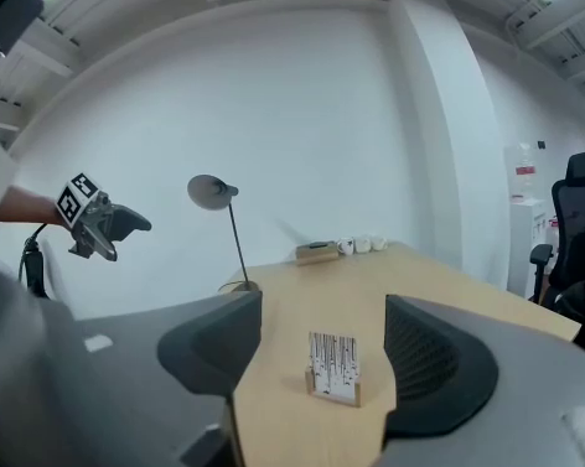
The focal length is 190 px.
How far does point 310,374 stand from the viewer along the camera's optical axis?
0.976 ft

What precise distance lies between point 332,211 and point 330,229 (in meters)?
0.11

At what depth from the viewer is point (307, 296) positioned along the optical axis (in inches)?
26.47

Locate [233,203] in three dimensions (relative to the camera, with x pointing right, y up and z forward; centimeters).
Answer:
(-34.5, 16.7, 107.9)

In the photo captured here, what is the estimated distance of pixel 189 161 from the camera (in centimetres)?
104.9

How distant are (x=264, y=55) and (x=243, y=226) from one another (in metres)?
1.12

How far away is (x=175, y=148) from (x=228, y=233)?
64.4 centimetres

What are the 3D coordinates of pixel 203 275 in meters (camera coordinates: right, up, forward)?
(-0.559, -0.271, 1.161)

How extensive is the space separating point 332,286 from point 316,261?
0.963ft

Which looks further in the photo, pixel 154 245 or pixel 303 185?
pixel 154 245

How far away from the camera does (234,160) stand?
40.81 inches

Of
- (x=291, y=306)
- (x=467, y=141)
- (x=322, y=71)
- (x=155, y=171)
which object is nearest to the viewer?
(x=291, y=306)

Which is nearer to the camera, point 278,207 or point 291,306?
point 291,306

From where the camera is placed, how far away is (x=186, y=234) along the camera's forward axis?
1.12 metres

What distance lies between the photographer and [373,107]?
937 mm

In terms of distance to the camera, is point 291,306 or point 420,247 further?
point 420,247

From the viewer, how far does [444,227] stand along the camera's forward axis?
94.5cm

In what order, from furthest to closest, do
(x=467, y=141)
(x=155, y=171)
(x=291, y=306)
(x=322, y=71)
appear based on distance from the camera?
1. (x=155, y=171)
2. (x=322, y=71)
3. (x=467, y=141)
4. (x=291, y=306)

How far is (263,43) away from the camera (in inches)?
35.03

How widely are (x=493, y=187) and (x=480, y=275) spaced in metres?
0.58

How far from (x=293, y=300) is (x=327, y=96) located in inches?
44.22

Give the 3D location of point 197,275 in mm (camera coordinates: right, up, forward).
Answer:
(-603, -275, 1164)

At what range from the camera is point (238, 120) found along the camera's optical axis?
39.14 inches
